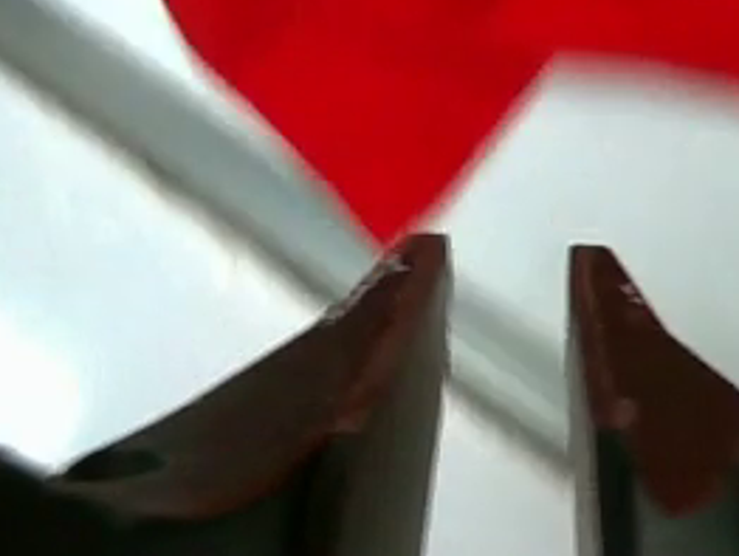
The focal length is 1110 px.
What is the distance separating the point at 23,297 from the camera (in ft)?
1.373

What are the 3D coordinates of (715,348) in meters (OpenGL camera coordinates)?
(0.099, -0.021, -0.310)

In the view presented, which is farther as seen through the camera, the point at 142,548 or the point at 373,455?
the point at 373,455

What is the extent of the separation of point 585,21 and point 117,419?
0.728 ft

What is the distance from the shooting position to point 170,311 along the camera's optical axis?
39.0 cm

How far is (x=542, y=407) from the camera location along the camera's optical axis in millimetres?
346

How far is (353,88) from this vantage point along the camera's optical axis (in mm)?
337

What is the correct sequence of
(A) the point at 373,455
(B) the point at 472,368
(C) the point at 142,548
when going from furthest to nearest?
(B) the point at 472,368
(A) the point at 373,455
(C) the point at 142,548

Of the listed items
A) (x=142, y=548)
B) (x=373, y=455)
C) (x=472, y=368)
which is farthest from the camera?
(x=472, y=368)

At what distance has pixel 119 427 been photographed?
0.414 metres

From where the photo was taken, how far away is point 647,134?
301 mm

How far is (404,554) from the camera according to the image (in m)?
0.130

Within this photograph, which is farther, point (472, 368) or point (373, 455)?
point (472, 368)

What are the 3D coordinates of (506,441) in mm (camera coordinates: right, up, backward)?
(43, -51, -350)

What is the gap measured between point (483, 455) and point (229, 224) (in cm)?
11.3

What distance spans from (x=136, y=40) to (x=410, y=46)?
0.333 feet

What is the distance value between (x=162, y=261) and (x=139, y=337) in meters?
0.030

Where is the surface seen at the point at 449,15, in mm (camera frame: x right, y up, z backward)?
(23, 75, -313)

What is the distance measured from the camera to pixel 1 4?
15.66 inches

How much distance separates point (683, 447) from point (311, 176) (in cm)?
28.2

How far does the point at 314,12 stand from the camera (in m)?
0.332
